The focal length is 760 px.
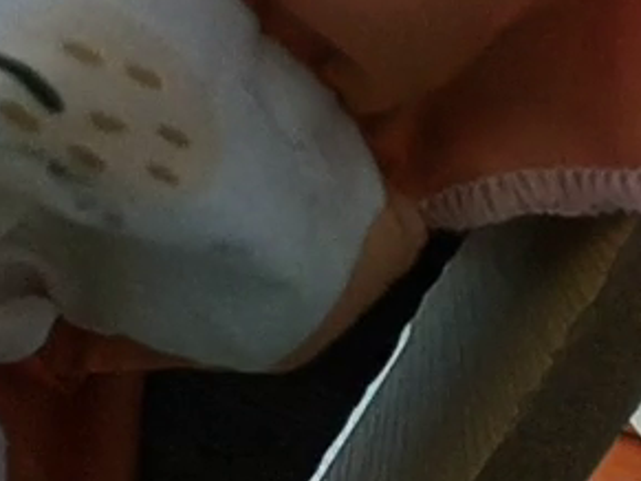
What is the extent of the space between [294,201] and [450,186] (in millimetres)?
16

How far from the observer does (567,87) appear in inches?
2.36

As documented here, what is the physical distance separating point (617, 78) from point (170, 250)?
0.127 feet

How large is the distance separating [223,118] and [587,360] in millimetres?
37

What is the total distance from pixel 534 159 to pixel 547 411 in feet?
0.074

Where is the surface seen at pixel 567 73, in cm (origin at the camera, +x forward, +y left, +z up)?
(6.0, -2.0, 1.4)

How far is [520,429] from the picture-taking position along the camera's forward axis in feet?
0.213

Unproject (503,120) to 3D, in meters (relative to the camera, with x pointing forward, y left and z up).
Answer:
(0.064, -0.016, 0.010)

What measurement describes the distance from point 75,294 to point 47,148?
0.020 metres

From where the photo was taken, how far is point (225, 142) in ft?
0.183

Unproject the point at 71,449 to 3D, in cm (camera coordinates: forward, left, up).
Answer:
(7.8, 2.7, -2.3)

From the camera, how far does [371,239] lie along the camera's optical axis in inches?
2.65

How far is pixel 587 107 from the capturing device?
0.059 m

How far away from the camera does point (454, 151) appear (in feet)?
0.222

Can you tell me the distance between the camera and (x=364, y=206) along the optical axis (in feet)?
0.218

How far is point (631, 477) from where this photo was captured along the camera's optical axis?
137 mm

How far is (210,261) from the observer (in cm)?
6.1
